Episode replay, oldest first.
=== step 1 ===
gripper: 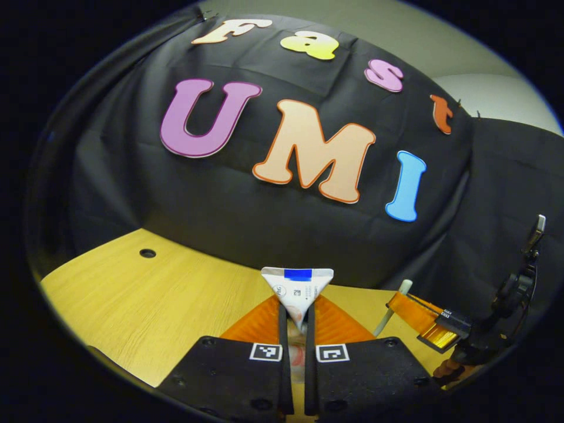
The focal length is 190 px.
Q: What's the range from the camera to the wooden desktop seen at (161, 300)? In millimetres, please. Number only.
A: 308
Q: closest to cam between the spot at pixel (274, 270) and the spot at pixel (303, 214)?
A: spot at pixel (274, 270)
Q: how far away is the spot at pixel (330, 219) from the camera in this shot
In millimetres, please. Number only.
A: 552
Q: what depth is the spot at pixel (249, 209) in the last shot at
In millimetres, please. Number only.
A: 530
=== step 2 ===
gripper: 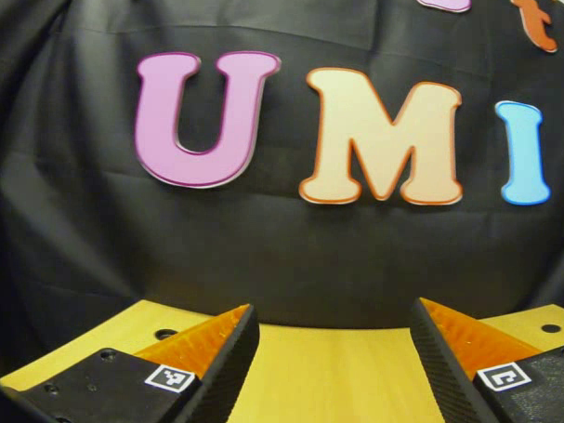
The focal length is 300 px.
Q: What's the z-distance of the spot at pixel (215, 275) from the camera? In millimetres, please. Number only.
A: 534
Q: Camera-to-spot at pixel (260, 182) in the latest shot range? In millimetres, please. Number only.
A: 502
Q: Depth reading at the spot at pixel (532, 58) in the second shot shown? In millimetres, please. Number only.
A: 412
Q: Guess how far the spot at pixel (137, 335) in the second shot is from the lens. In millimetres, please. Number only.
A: 472
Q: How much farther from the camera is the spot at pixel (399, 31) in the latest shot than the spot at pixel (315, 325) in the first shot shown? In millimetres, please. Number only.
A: 361
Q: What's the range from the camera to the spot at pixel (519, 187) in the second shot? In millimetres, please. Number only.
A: 470
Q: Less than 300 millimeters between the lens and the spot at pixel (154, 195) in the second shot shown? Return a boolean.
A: False
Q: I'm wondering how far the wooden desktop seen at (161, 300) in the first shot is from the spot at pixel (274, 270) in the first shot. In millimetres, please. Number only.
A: 364
